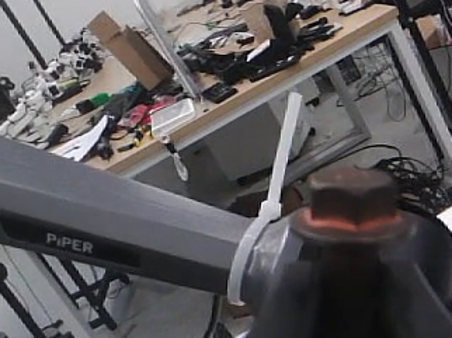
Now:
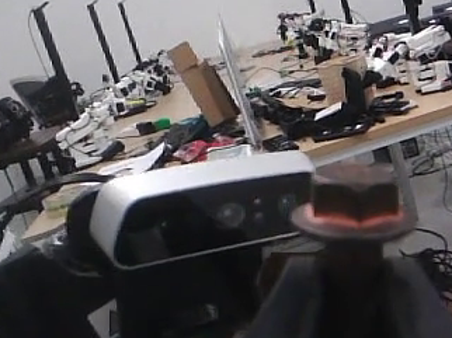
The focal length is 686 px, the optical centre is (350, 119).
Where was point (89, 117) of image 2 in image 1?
[25, 106]
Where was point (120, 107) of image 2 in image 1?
[53, 90]
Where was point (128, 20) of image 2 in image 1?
[41, 4]
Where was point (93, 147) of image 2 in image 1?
[37, 136]
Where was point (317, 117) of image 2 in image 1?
[249, 58]
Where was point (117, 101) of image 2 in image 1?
[49, 85]
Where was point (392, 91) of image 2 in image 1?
[316, 19]
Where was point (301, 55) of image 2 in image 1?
[224, 4]
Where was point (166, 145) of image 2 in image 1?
[108, 117]
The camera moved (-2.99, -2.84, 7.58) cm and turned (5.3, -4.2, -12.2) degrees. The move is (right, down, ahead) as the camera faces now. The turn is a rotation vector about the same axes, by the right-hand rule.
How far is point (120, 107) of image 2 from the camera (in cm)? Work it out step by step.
Same point in image 1: (53, 90)
Lens distortion: small
Without the rotation = (53, 90) rotated by (-5.3, 4.2, 12.2) degrees = (117, 98)
Parallax in y = 98 − 107 = -9 px, too small to triangulate
Depth ≈ 267.3 cm
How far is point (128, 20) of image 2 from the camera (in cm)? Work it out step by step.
Same point in image 1: (41, 4)
Lens distortion: small
Without the rotation = (41, 4) rotated by (-5.3, 4.2, 12.2) degrees = (126, 16)
Parallax in y = 16 − 20 = -4 px, too small to triangulate
Depth ≈ 452.6 cm
